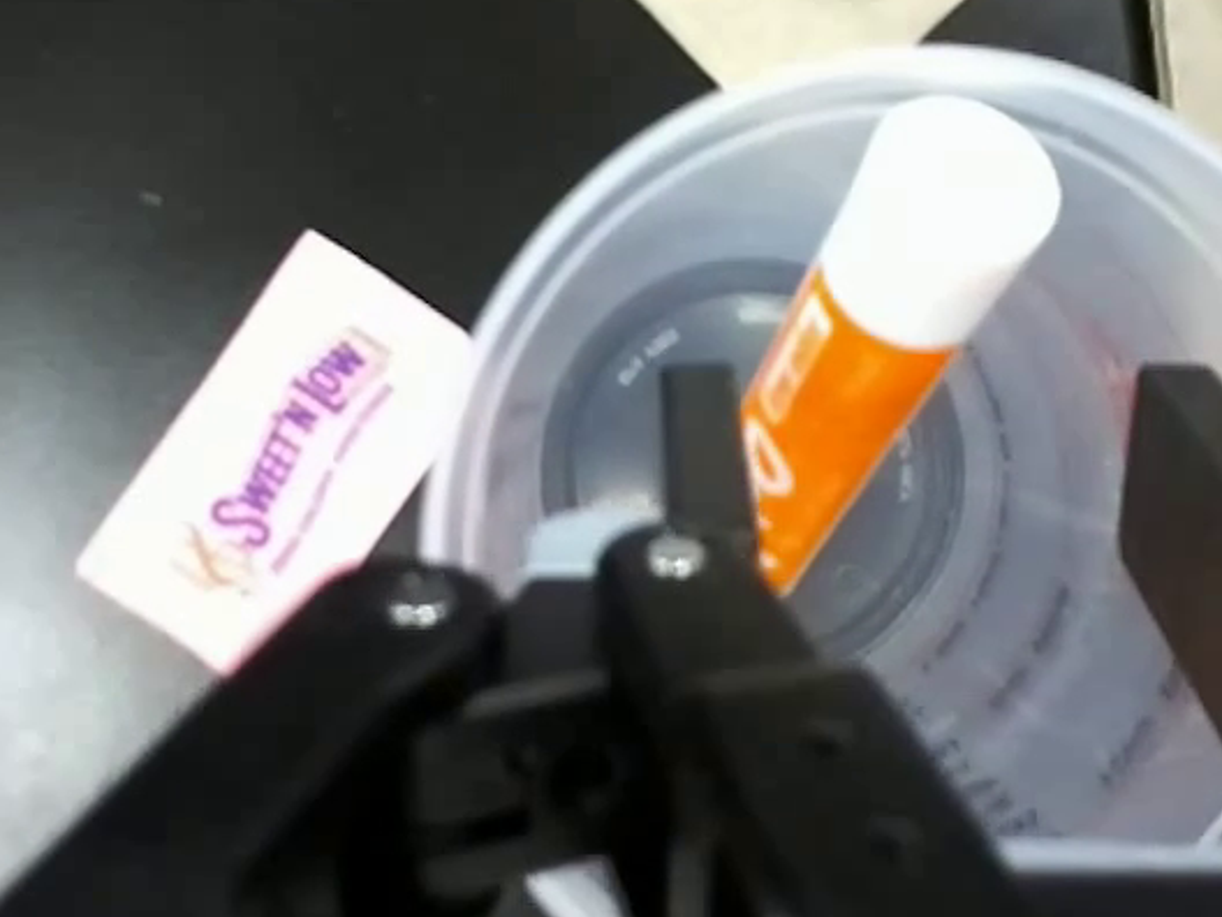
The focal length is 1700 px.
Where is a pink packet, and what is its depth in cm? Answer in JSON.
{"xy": [288, 443], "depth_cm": 25.5}
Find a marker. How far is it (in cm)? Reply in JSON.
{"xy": [845, 394], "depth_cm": 17.7}
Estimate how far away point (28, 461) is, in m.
0.253
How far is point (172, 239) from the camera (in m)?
0.256
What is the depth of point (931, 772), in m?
0.093
